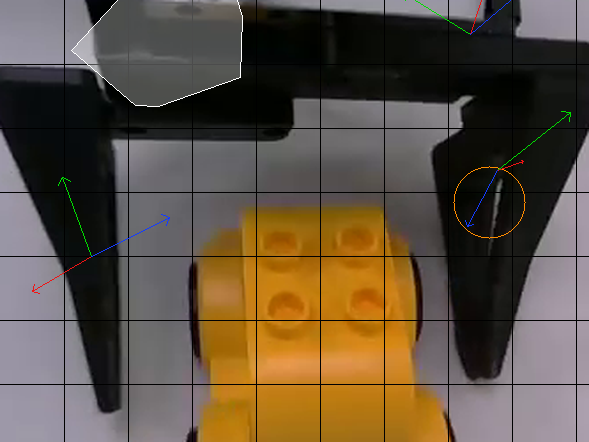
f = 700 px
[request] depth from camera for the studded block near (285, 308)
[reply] 0.150 m.
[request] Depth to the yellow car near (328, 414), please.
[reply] 0.137 m.
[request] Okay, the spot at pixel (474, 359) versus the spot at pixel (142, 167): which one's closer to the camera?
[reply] The spot at pixel (474, 359) is the nearer one.
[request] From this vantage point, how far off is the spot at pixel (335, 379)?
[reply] It's about 0.138 m away.
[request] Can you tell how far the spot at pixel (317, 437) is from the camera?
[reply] 0.138 m or so.
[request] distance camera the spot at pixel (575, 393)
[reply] Somewhere near 0.190 m.
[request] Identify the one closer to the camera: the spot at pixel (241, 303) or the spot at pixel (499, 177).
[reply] The spot at pixel (241, 303) is in front.
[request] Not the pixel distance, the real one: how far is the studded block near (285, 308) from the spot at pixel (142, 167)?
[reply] About 0.116 m.
